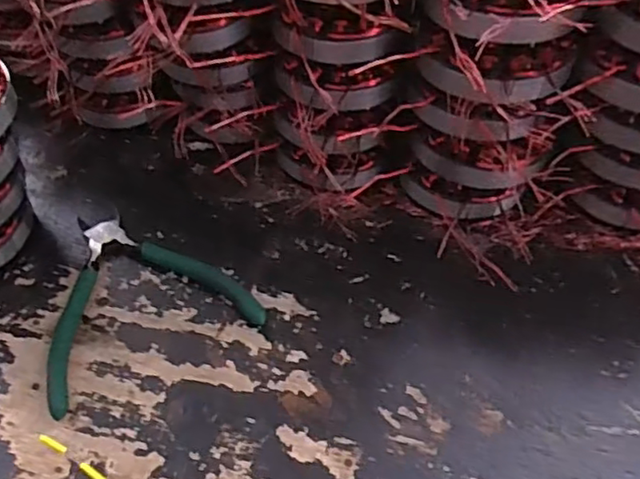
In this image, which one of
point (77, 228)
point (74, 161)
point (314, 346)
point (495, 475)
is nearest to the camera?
point (495, 475)

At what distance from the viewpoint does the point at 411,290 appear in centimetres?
40.7

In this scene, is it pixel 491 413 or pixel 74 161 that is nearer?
pixel 491 413

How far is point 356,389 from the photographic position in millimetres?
366

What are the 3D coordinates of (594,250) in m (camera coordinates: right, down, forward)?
(0.176, 0.007, 0.428)

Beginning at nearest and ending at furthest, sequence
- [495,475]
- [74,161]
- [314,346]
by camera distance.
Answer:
[495,475] → [314,346] → [74,161]

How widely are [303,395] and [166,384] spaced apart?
0.081 meters

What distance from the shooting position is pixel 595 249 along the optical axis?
430 millimetres

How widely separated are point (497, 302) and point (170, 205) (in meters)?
0.230

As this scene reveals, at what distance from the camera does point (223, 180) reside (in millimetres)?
457

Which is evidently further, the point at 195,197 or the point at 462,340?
the point at 195,197

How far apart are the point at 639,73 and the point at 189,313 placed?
28.6 centimetres

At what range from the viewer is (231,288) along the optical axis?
1.311 feet

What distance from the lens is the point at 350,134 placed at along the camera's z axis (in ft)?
1.308

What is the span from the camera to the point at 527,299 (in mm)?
407

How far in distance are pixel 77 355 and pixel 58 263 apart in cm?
7.6

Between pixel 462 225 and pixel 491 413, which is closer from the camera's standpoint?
pixel 491 413

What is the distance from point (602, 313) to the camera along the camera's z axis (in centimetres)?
40.3

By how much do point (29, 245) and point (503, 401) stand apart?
1.051ft

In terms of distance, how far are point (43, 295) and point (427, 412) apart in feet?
0.824

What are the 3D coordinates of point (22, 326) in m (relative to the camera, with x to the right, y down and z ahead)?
(-0.190, 0.056, 0.376)

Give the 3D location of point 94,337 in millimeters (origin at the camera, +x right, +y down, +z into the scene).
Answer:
(-142, 62, 376)

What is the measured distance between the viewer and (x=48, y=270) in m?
0.405
